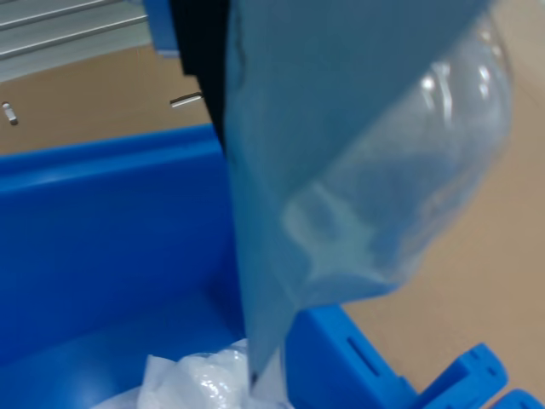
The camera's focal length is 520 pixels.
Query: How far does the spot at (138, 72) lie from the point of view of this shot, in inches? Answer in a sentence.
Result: In this image, the depth of the spot at (138, 72) is roughly 17 inches.
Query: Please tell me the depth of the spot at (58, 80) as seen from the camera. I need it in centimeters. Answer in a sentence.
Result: The distance from the camera to the spot at (58, 80) is 42 centimeters.
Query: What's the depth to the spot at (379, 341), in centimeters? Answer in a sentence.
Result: The spot at (379, 341) has a depth from the camera of 31 centimeters.
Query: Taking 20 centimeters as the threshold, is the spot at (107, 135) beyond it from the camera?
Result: yes
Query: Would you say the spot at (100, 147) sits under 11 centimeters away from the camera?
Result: no
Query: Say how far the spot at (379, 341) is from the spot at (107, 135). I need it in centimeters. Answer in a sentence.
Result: distance from the spot at (379, 341) to the spot at (107, 135) is roughly 24 centimeters
